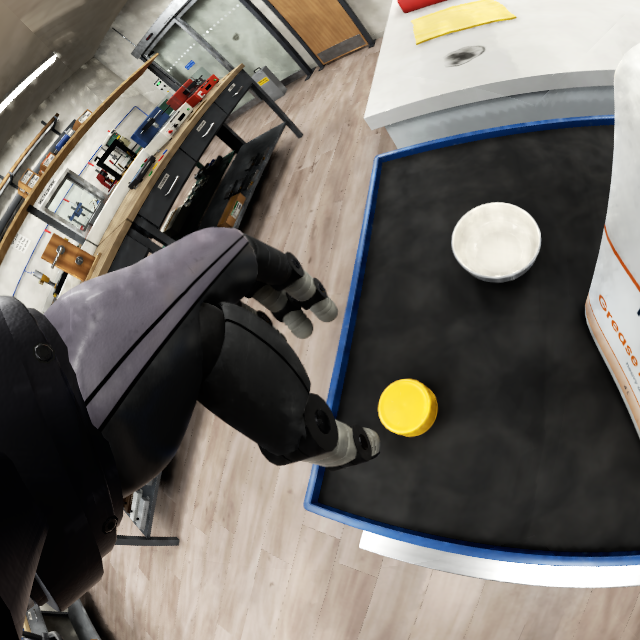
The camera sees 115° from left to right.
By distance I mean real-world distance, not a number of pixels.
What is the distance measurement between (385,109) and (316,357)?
117.6 centimetres

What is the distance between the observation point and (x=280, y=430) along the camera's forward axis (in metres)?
0.086

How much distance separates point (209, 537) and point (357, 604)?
91.5 centimetres

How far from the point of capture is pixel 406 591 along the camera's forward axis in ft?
2.646

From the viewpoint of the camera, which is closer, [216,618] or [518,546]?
[518,546]

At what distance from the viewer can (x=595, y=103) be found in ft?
0.884

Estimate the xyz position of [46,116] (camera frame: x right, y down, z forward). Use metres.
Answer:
(-4.225, -3.144, 2.875)

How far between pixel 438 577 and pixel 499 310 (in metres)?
1.058

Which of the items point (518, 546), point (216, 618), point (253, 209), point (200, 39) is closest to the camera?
point (518, 546)

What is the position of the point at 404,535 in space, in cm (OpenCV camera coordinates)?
(6.7, 17.2, 20.7)

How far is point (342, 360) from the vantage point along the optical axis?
1.036 feet

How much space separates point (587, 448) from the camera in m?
0.163

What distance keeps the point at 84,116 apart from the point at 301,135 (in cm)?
187.0

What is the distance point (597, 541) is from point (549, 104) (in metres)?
0.543

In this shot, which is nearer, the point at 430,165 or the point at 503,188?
the point at 503,188

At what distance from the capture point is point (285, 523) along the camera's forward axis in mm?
1194

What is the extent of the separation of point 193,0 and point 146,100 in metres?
2.436

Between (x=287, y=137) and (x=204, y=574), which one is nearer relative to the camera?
(x=204, y=574)

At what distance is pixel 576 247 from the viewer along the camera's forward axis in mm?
220

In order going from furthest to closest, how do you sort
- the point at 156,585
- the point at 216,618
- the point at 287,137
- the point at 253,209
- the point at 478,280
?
the point at 287,137 > the point at 253,209 > the point at 156,585 > the point at 216,618 > the point at 478,280

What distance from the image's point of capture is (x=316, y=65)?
3.534m

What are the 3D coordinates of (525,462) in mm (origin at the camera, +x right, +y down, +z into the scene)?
(155, 107, 188)

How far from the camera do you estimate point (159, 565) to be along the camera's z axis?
1.500 m
